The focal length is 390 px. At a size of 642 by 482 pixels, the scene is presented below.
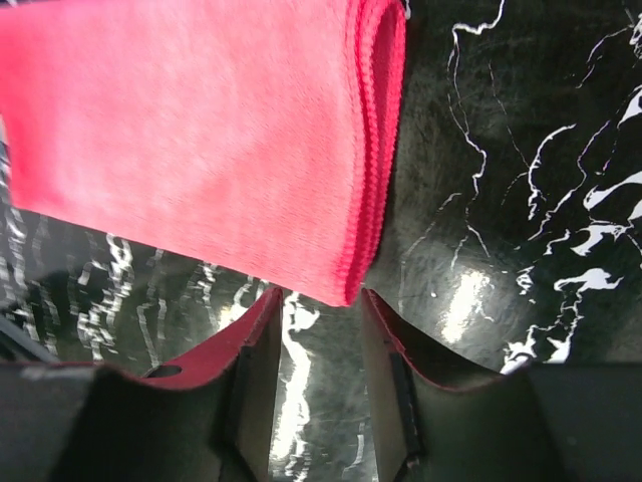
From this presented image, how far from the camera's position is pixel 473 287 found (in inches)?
7.41

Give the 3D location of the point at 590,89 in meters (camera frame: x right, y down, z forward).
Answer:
(0.100, -0.059, 0.147)

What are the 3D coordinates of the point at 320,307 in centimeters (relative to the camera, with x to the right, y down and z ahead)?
(-0.3, 3.7, 23.5)

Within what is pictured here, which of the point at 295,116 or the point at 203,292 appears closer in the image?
the point at 295,116

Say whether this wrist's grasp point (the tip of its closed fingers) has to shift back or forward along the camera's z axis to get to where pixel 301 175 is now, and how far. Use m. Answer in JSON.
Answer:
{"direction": "forward", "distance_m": 0.047}

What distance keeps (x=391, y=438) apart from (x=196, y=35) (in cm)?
20.9

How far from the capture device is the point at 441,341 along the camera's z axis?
0.204 meters

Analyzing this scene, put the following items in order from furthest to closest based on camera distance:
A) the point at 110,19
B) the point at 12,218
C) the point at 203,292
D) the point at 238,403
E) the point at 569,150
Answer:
the point at 12,218 → the point at 203,292 → the point at 110,19 → the point at 569,150 → the point at 238,403

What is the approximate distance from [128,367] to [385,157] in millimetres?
309

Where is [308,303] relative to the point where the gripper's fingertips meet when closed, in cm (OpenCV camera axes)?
(-0.8, 1.6, 8.9)

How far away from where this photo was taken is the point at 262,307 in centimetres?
12.0

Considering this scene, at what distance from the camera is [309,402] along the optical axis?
0.856 ft

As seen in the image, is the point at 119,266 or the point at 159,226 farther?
the point at 119,266

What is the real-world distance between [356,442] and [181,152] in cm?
21.1

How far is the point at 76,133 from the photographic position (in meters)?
0.272

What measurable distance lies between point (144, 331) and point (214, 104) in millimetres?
211

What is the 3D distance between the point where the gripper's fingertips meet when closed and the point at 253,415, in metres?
0.066

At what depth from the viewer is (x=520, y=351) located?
186 millimetres

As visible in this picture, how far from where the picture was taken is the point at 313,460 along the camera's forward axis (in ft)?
0.902

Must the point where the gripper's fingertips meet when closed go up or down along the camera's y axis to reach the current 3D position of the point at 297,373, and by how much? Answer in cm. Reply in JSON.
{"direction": "down", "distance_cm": 6.5}

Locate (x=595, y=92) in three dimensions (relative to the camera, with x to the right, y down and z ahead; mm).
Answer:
(102, -57, 146)

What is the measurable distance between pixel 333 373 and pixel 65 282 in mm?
285

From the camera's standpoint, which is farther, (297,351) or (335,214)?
(297,351)

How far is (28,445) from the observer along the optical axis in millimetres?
30

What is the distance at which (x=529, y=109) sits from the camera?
158 millimetres

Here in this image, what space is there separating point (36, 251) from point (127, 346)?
13.8 centimetres

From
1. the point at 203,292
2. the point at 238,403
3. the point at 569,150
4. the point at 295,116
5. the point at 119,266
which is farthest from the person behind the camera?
the point at 119,266
